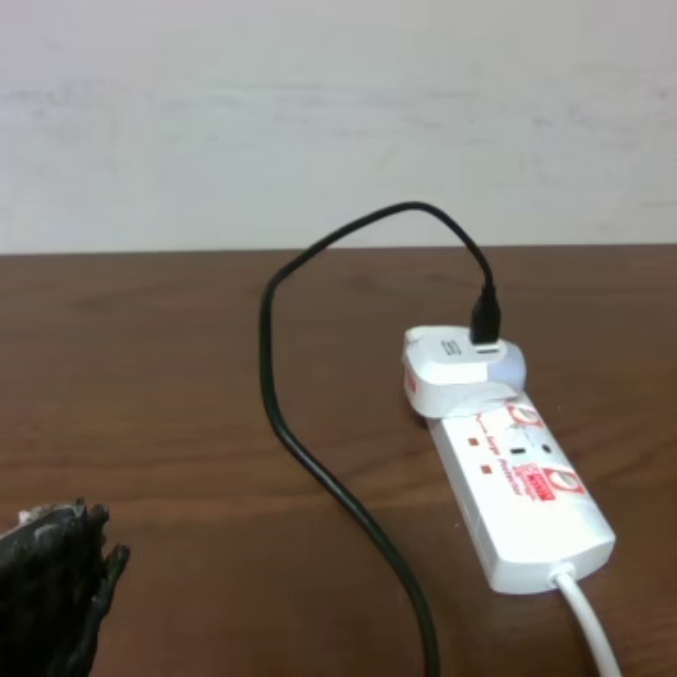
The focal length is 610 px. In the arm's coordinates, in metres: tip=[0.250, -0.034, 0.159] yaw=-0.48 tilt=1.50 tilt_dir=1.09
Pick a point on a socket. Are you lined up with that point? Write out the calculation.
Socket: pixel (521, 491)
Where the gripper would land, going straight down: below the image
Error right in the image ≈ 0.069 m
Error up in the image ≈ 0.166 m
Image right, in the arm's axes = (cos(yaw), sin(yaw)) = (cos(-0.48), sin(-0.48)) = (0.887, -0.462)
Image up, in the arm's axes = (-sin(yaw), cos(yaw)) = (0.462, 0.887)
Move = error right * image right + error up * image up = 0.069 * (0.887, -0.462) + 0.166 * (0.462, 0.887) = (0.138, 0.115) m
Goal = tip + move = (0.250, -0.034) + (0.138, 0.115) = (0.388, 0.081) m
Length of the move = sqrt(0.138^2 + 0.115^2) = 0.180 m
Lined up (within 0.02 m)? 0.180 >= 0.02, so no
